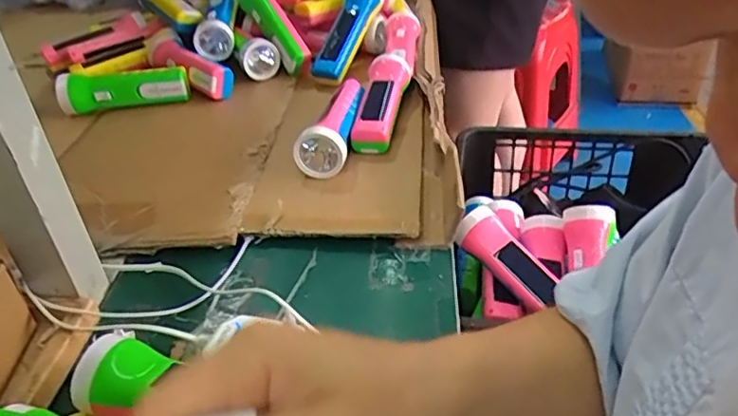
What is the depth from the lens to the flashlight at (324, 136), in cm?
67.6
